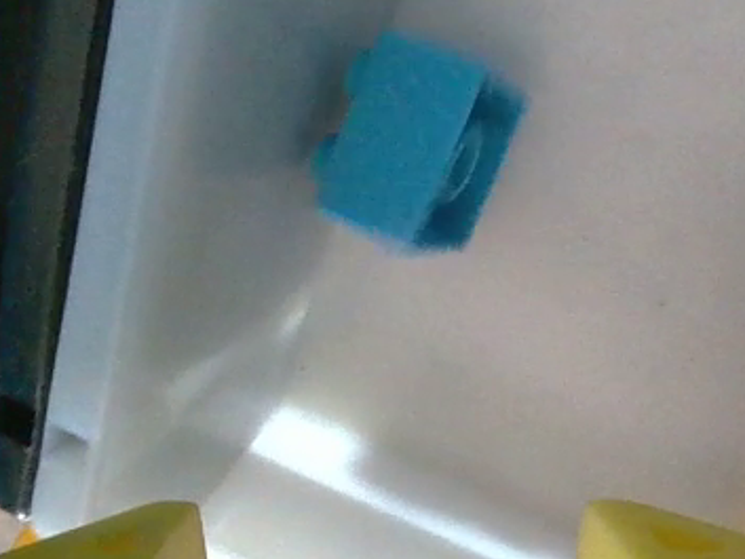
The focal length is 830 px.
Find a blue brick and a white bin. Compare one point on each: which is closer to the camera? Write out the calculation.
Blue brick: at (414, 138), depth: about 13.3 cm
White bin: at (651, 205), depth: about 15.5 cm
Compare the depths: 13.3 < 15.5
Closer: blue brick
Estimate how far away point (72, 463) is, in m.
0.12
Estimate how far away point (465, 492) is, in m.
0.18
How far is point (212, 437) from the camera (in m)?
0.15
